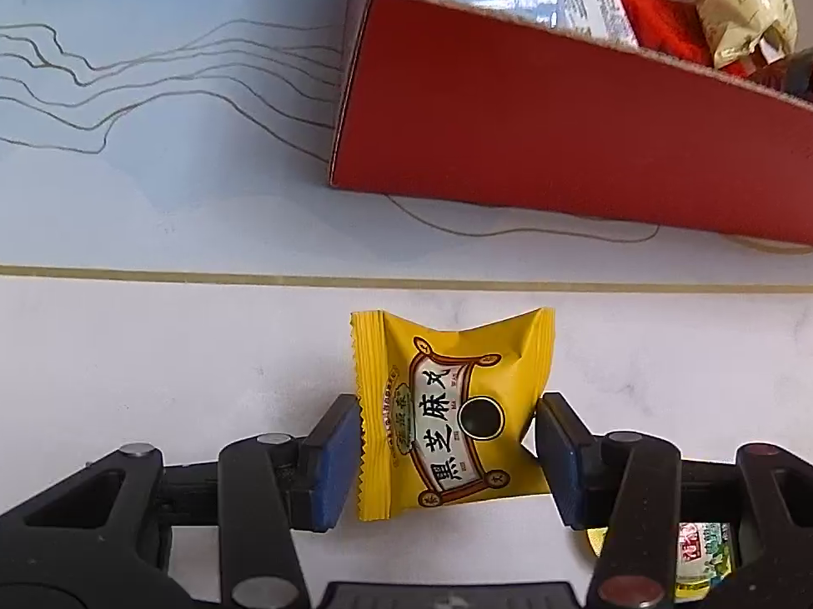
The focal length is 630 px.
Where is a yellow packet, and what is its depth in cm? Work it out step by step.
Position in the image: (449, 402)
Opposite edges: (453, 332), (459, 501)
Size in pixels = sqrt((459 - 453)^2 + (501 - 332)^2) = 169 px
Real size ≈ 4.2 cm
Distance from the camera = focal length * real size / size in pixels = 630 * 4.2 / 169 = 15.7 cm
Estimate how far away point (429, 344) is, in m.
0.151
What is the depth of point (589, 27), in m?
0.246
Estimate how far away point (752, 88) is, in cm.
15.4
